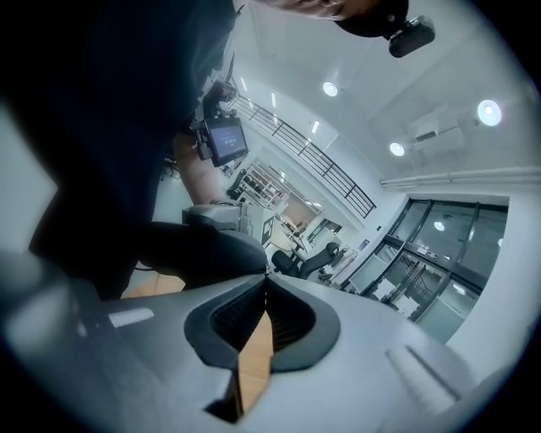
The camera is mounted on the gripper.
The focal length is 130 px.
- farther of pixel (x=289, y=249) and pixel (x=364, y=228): Pixel (x=364, y=228).
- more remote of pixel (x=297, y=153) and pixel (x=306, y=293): Pixel (x=297, y=153).
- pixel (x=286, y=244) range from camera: 1.8 m.
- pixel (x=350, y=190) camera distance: 4.0 m.
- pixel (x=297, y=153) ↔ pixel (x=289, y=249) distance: 3.6 m.
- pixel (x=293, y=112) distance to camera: 3.9 m.
